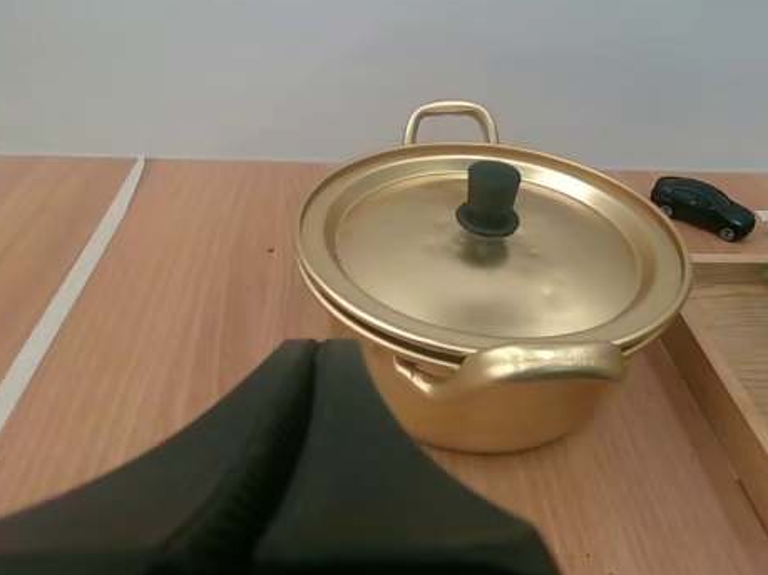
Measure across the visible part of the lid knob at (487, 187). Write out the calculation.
True span ≈ 3.3 cm
Endpoints: (486, 236), (489, 161)
Span in the image = sqrt((489 - 486)^2 + (236 - 161)^2) = 75 px
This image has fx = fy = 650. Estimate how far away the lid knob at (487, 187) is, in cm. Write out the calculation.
Distance = focal length * true span / span in the image = 650 * 3.3 / 75 = 28.6 cm
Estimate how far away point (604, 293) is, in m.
0.26
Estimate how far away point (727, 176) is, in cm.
51.2
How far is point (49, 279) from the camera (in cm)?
36.1
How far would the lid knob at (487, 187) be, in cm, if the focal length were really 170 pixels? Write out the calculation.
Distance = focal length * true span / span in the image = 170 * 3.3 / 75 = 7.5 cm
